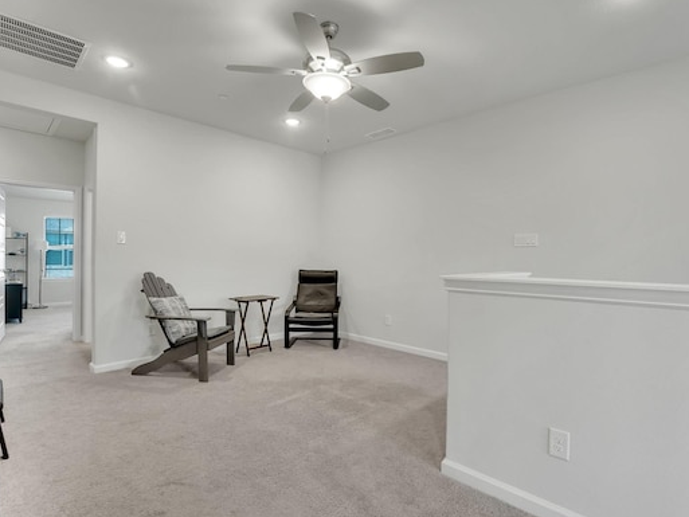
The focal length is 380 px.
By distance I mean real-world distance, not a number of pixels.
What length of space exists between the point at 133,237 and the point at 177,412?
1.99m

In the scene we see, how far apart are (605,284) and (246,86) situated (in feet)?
10.4

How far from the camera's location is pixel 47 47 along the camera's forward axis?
9.22ft

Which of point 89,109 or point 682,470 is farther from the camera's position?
point 89,109

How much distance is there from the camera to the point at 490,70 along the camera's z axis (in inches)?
121

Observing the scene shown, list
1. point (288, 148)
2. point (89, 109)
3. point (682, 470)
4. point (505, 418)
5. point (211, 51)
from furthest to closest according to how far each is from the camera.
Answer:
point (288, 148), point (89, 109), point (211, 51), point (505, 418), point (682, 470)

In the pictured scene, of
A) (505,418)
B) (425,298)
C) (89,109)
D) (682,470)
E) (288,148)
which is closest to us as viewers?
(682,470)

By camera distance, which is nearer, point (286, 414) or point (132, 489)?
point (132, 489)

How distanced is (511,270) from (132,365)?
3944 millimetres

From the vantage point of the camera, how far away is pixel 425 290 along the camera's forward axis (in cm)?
446

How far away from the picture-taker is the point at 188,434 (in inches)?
98.1

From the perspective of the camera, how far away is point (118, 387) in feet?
11.0

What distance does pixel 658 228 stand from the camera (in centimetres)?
291

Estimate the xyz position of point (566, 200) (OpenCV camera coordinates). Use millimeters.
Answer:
(2002, -520, 3388)

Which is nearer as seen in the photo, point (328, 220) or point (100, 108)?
point (100, 108)

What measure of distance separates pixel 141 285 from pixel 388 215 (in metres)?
2.93

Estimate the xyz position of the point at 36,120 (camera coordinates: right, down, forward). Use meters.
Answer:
(-3.29, -1.48, 4.15)

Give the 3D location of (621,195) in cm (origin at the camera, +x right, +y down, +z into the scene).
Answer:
(229, -52, 309)

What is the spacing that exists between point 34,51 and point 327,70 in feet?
7.39

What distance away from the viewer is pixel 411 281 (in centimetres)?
460

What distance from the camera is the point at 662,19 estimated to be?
7.72 ft

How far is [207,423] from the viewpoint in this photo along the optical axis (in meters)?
2.64

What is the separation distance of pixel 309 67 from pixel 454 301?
1.73 metres
